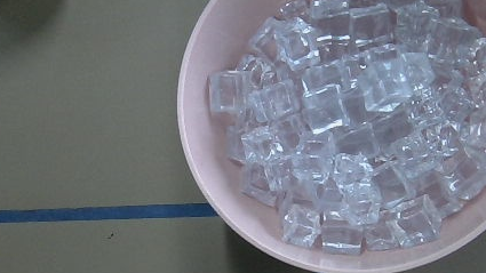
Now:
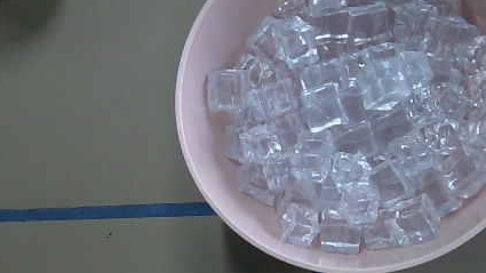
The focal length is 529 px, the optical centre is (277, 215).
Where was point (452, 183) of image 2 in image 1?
[453, 184]
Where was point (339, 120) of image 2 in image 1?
[340, 121]
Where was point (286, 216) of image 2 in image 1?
[288, 217]
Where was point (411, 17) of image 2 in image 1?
[412, 19]
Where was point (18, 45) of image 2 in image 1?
[20, 46]
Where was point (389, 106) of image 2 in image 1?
[390, 108]
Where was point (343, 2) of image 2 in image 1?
[345, 4]
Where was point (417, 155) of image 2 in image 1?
[419, 157]
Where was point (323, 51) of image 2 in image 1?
[324, 53]
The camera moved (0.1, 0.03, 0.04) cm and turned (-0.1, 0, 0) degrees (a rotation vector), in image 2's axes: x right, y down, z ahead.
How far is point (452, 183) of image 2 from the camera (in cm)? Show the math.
In image 1: (453, 184)
Lens distortion: small
Without the rotation = (453, 184) rotated by (0.1, 0, 0) degrees = (453, 183)
Shift in x = 453 − 452 = 1 px, too small to triangulate
Depth by eye ≈ 31.2 cm
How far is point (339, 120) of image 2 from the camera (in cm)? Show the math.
In image 1: (340, 121)
Lens distortion: small
Without the rotation = (340, 121) rotated by (0.1, 0, 0) degrees = (340, 120)
Shift in x = 340 − 339 = 1 px, too small to triangulate
Depth by eye ≈ 32.0 cm
